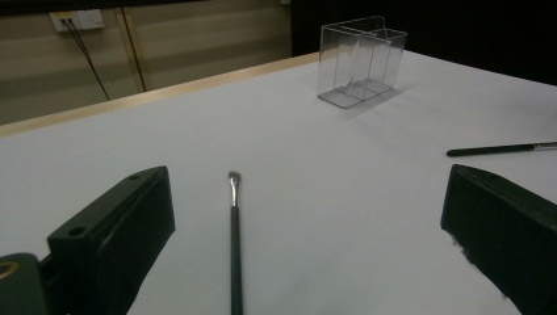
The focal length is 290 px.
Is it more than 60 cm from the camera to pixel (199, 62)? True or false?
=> true
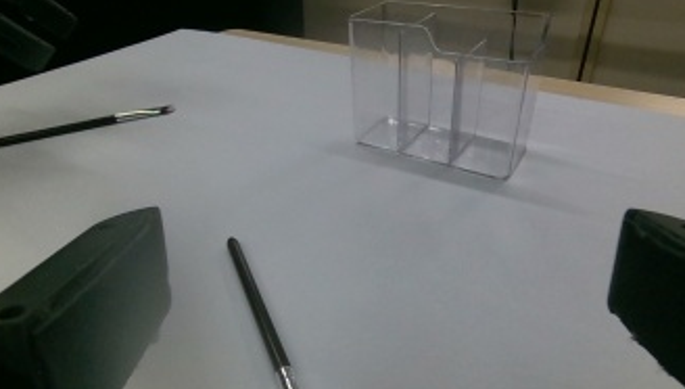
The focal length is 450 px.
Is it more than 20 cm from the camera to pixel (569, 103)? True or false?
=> true
